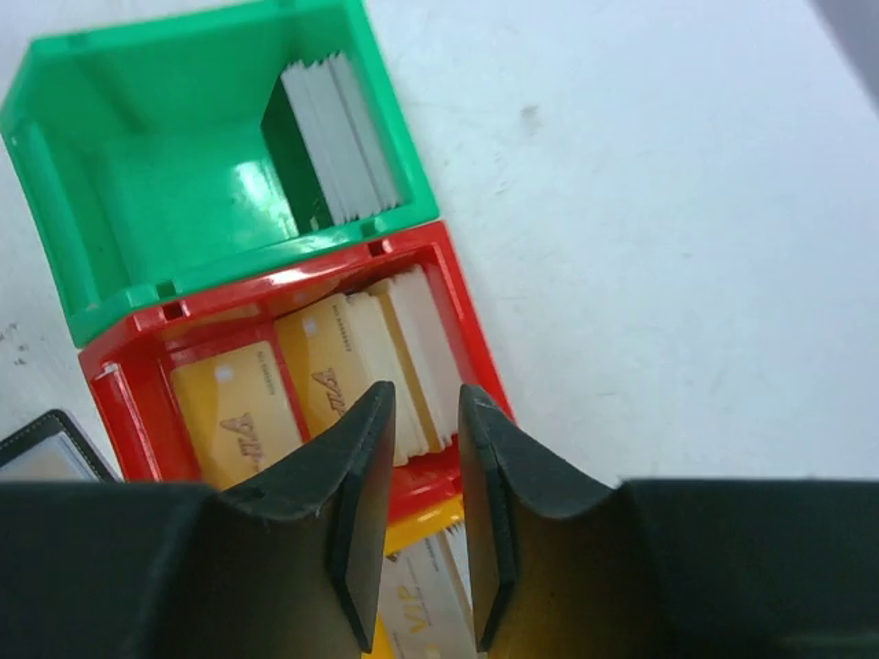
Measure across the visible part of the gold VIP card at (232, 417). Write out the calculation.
Real size ≈ 5.4 cm
Endpoints: (188, 432), (287, 399)
Apparent size = √((287 − 188)² + (432 − 399)²) = 104 px
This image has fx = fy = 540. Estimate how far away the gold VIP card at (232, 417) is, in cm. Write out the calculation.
Depth = focal length × real size ÷ apparent size = 540 × 5.4 ÷ 104 = 28.0 cm
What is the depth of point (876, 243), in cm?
40.9
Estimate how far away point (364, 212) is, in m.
0.268
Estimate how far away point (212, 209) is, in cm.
30.5
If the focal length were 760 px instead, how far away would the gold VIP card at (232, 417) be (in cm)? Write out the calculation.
Depth = focal length × real size ÷ apparent size = 760 × 5.4 ÷ 104 = 39.5 cm
